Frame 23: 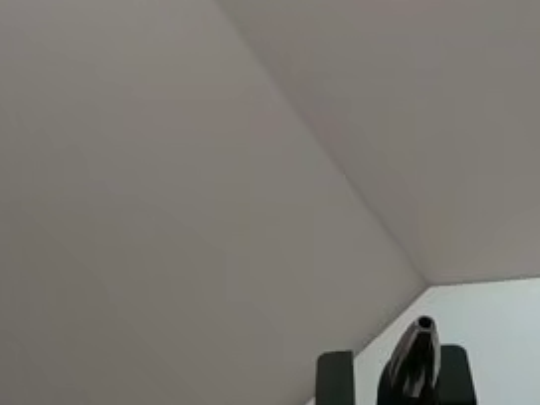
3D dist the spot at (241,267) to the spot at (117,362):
15.2 cm
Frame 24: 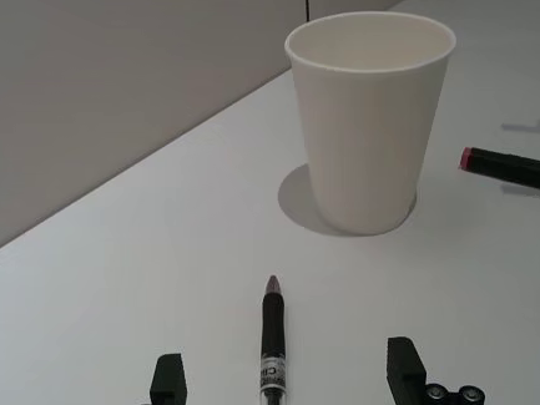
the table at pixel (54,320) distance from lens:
24.8 cm
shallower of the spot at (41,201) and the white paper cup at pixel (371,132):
the white paper cup at pixel (371,132)
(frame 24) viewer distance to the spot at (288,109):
42.5 cm
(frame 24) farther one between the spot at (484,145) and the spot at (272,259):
the spot at (484,145)
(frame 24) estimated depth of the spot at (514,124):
38.8 cm
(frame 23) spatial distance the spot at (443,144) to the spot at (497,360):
20.9 cm
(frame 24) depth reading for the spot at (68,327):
24.4 cm
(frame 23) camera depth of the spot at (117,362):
79.3 cm
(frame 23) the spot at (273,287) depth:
85.2 cm
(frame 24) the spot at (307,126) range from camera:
26.6 cm
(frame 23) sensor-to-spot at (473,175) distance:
73.4 cm
